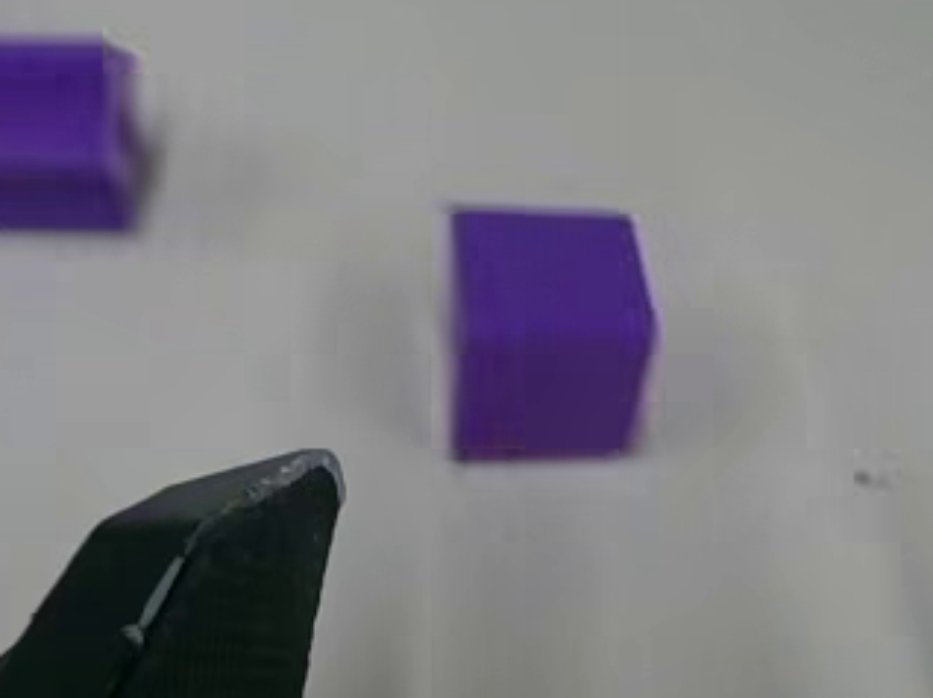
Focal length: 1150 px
Query: depth of the small purple plastic block at [555, 327]
Use millimetres. Format: JSON
Result: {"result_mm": 158}
Query: Ignore everything else; how wide is the small purple plastic block at [555, 327] (millimetres)? Format: JSON
Result: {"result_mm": 28}
